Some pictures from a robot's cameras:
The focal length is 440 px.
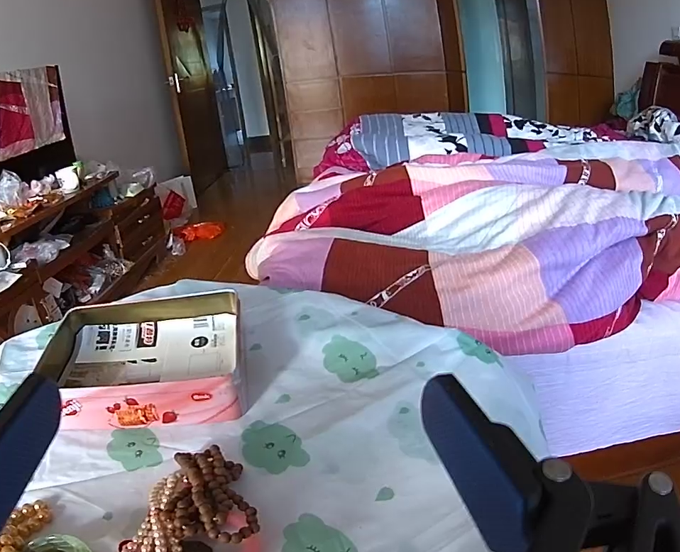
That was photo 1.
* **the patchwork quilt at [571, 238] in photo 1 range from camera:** 0.6 m
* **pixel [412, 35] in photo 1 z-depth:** 2.7 m
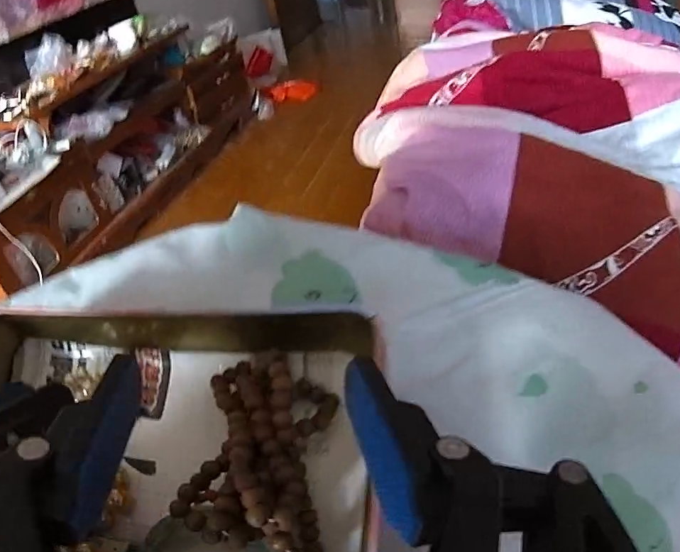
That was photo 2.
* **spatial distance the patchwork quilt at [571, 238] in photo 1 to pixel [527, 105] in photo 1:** 3.1 m
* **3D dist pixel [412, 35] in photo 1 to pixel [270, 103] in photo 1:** 1.9 m
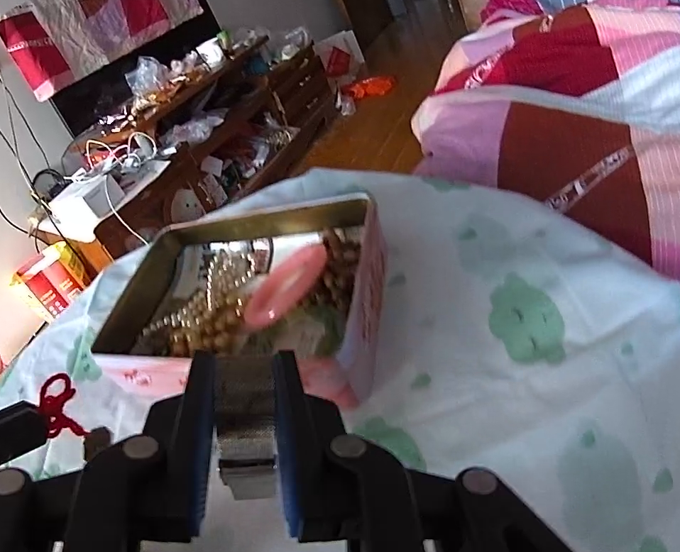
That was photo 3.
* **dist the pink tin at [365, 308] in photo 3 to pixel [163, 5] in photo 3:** 1.8 m
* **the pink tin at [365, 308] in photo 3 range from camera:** 0.3 m
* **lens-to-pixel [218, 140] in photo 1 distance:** 3.8 m
